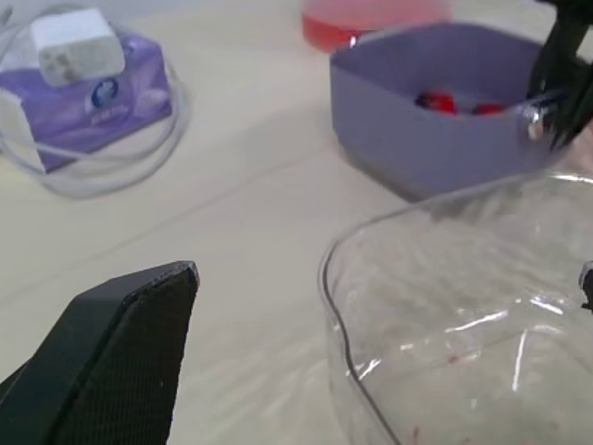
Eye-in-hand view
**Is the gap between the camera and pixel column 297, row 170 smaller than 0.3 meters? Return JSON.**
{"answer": false}

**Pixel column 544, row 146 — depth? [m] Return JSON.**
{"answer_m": 0.315}

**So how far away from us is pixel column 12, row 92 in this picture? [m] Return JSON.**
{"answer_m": 0.398}

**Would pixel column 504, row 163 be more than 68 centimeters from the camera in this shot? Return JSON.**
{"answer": false}

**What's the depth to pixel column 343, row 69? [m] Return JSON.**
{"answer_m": 0.376}

